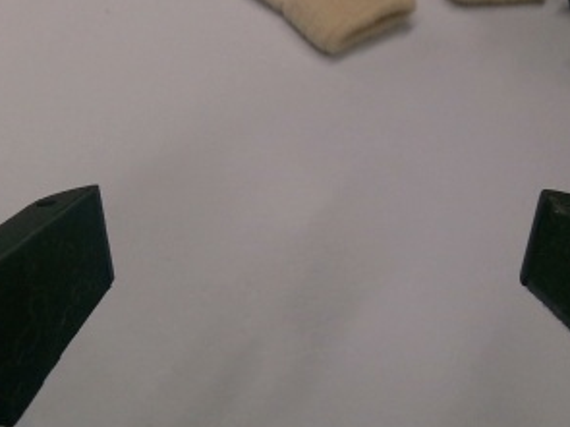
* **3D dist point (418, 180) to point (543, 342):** 92mm
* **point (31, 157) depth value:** 219mm
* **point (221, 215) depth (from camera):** 204mm
